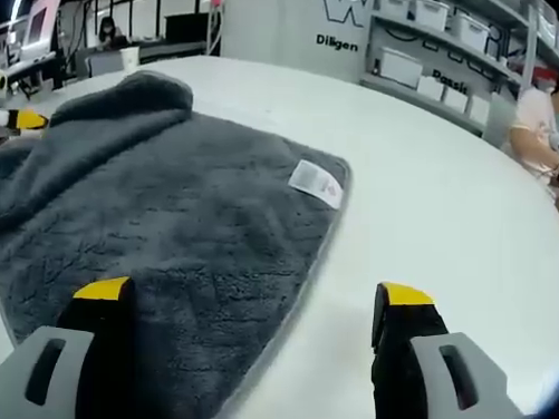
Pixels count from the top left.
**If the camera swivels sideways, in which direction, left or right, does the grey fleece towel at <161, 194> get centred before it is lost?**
left

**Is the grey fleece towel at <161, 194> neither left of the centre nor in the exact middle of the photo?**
no

